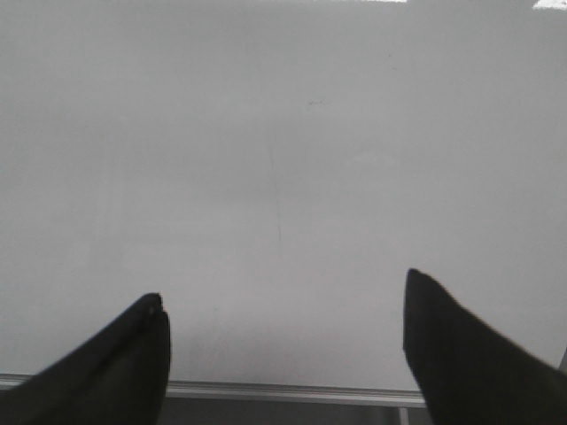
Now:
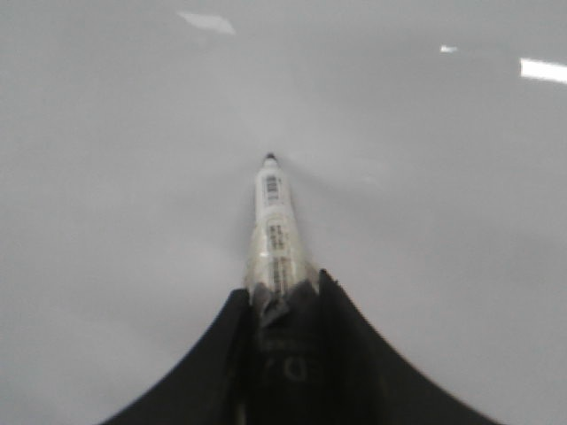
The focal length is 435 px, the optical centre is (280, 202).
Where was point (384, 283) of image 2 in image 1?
[63, 33]
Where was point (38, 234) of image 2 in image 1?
out of view
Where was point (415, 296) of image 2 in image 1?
[87, 36]
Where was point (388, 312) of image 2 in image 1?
[75, 57]
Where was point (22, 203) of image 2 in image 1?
out of view
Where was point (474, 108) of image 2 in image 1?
out of view
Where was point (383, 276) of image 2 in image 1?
[60, 27]
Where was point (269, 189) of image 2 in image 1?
out of view
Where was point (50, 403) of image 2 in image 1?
out of view
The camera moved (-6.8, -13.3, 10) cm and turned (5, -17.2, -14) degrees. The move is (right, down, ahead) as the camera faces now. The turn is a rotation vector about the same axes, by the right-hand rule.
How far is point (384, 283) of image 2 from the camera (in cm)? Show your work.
In image 1: (63, 33)
Lens distortion: small
Without the rotation = (63, 33) rotated by (-5, 17.2, 14) degrees = (248, 60)
Shift in y = 60 - 283 = -223 px
Pixels from centre = 60 - 202 = -142 px
Depth = (focal length · move down - pixels from centre · move ahead) / shift = (435 · (-13.3) - (-142) · 10) / (-223) = (-5785.5 - (-1420)) / (-223) = -4365.5 / (-223) = 19.6 cm
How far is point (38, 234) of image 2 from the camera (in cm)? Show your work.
In image 1: out of view, so can't triangulate
Depth ≈ 27.3 cm
